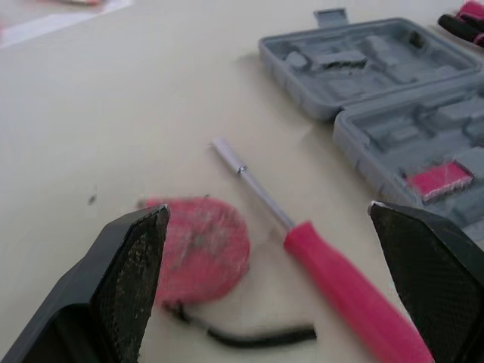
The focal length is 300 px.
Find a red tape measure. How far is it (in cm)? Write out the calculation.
Location: (198, 248)
Endpoints: (194, 197), (206, 301)
Apparent size = sqrt((206 - 194)**2 + (301 - 197)**2) = 105 px
Physical size ~ 5.8 cm
Depth = focal length * physical size / apparent size = 300 * 5.8 / 105 = 16.6 cm
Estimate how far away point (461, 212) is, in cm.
18.1
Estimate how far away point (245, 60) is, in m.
0.30
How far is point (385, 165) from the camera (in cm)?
19.6
